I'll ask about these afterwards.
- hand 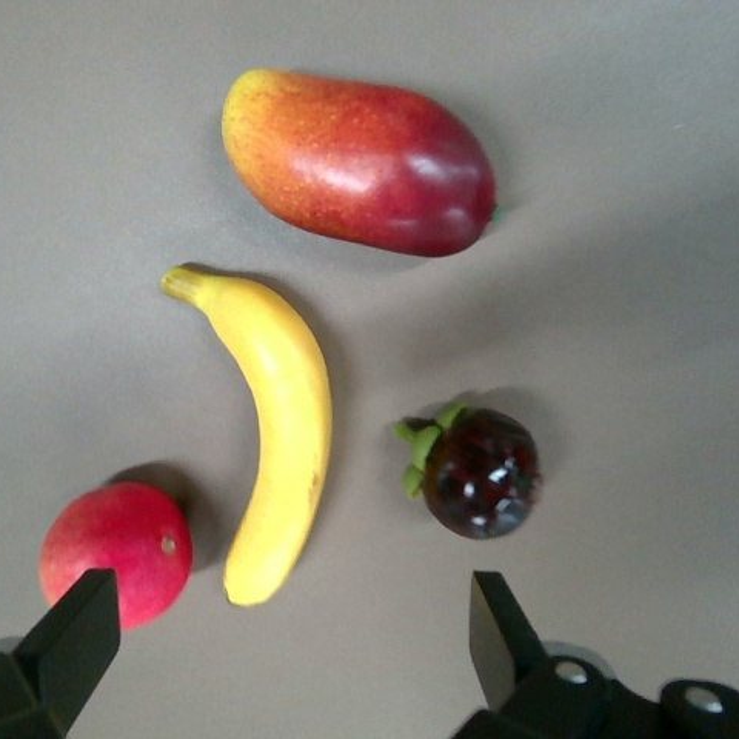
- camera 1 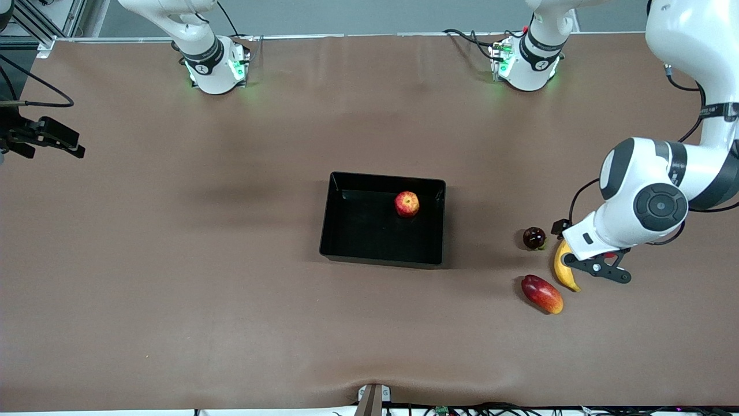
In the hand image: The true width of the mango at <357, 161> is 6.1 cm.
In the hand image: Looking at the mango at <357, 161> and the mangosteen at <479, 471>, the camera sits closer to the mango.
